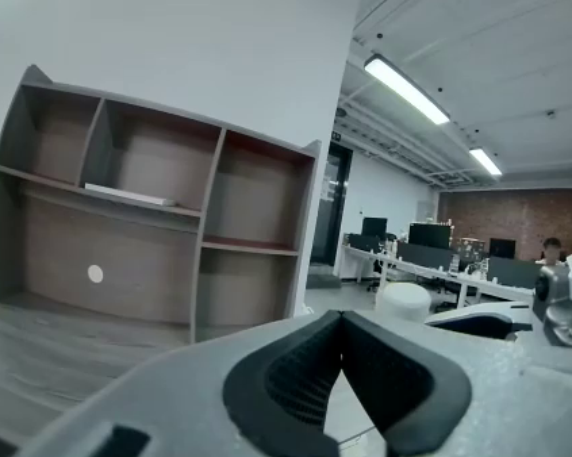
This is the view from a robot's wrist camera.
Prompt: What is the distance between the camera and pixel column 498, row 253?
Response: About 2.70 m

Prompt: What is the distance between the camera and pixel column 487, row 118?
Response: About 1.68 m

Prompt: What is the distance between the camera and pixel column 469, row 272?
Response: About 1.64 m

Prompt: What is the distance between the camera and pixel column 226, row 77?
Response: About 0.56 m

Prompt: What is the distance between the camera and pixel column 363, row 206?
Response: About 4.01 m

Prompt: What is the distance between the camera and pixel column 460, row 121?
Response: About 2.02 m

